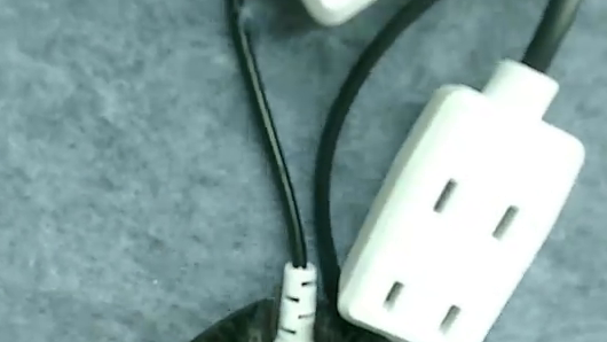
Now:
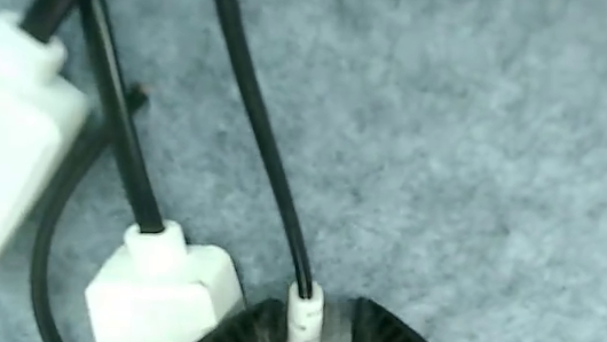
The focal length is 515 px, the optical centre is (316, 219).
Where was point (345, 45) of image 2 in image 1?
out of view
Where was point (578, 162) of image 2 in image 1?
out of view
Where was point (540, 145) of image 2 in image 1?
out of view
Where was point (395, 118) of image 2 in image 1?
out of view
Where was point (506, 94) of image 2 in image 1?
out of view
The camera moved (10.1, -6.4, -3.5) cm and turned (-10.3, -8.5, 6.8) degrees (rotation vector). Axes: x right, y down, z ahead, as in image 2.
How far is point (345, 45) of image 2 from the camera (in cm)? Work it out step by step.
In image 1: out of view, so can't triangulate
Depth ≈ 9.6 cm
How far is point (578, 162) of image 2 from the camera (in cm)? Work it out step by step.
In image 1: out of view, so can't triangulate
Depth ≈ 10.2 cm
